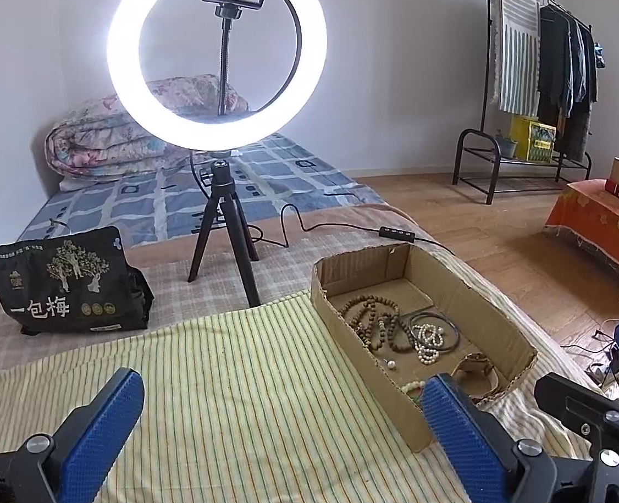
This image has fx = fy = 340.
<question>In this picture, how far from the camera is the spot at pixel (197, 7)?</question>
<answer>Its depth is about 120.0cm.</answer>
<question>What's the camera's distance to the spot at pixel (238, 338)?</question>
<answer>Maybe 39.7cm.</answer>
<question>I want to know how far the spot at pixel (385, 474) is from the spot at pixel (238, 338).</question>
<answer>Roughly 23.4cm.</answer>
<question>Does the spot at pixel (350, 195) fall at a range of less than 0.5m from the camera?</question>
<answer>No</answer>
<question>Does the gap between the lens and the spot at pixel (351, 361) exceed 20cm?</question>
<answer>Yes</answer>
